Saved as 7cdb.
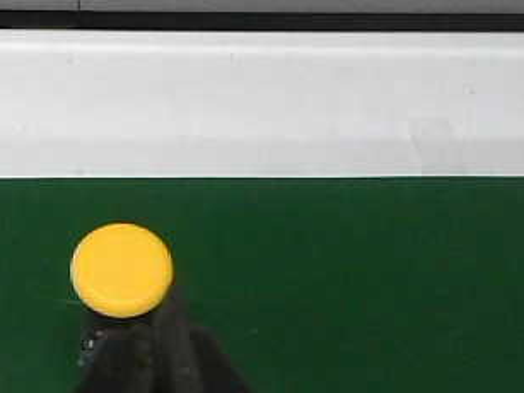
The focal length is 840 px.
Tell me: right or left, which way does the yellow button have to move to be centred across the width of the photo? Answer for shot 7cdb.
right
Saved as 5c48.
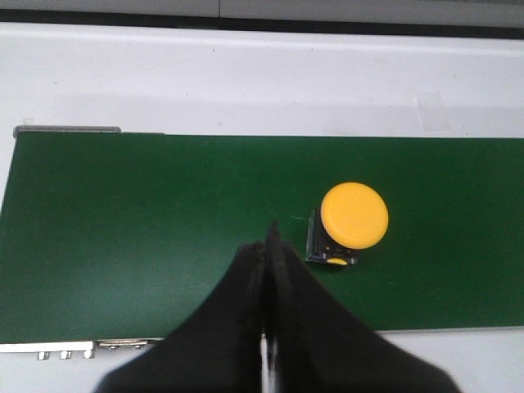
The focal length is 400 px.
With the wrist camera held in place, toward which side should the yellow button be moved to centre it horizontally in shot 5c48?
left
